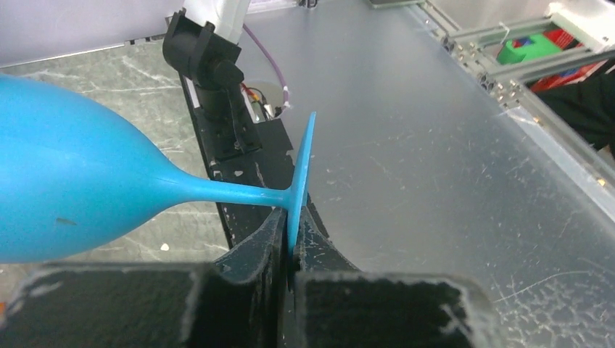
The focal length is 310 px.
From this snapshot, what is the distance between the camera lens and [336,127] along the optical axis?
0.494 m

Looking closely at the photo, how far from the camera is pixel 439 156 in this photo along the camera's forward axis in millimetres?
477

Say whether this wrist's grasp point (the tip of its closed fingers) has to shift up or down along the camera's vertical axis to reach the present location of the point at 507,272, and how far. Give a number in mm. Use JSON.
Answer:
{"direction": "down", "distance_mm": 102}

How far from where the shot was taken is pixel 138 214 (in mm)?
125

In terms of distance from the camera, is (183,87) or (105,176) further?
(183,87)

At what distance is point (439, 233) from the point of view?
1.336 feet

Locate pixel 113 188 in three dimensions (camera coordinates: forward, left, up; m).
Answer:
(0.116, 0.072, -0.005)

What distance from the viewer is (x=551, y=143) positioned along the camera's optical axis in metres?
0.506

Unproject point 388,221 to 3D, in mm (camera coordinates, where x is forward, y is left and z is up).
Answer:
(412, -108, -60)

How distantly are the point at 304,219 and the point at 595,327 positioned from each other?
43.4 cm

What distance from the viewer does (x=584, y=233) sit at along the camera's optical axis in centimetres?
42.0

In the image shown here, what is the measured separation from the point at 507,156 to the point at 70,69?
2.444 ft

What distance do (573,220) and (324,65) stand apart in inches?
17.83

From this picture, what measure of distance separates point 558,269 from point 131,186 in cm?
48.5

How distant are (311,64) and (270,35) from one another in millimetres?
116

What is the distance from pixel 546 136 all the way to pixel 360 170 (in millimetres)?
332

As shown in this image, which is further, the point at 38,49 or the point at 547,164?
the point at 38,49

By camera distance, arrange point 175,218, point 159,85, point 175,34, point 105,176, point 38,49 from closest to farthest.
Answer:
point 105,176
point 175,34
point 175,218
point 159,85
point 38,49

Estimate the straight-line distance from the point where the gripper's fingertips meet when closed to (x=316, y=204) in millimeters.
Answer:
271

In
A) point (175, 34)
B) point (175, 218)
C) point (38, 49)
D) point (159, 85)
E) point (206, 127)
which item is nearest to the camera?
point (175, 34)

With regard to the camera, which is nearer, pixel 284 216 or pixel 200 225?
pixel 284 216

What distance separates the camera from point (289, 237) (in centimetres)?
10.8

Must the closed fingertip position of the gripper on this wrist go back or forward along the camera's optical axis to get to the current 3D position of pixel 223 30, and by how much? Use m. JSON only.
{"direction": "forward", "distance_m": 0.219}

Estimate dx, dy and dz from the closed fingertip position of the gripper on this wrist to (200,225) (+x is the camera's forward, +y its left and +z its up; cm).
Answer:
(24.9, 12.9, -4.6)

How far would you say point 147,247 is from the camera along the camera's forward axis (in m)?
0.379

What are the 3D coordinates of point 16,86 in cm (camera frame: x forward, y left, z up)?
(11.4, 10.7, 3.3)

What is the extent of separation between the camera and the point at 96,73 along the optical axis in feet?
1.766
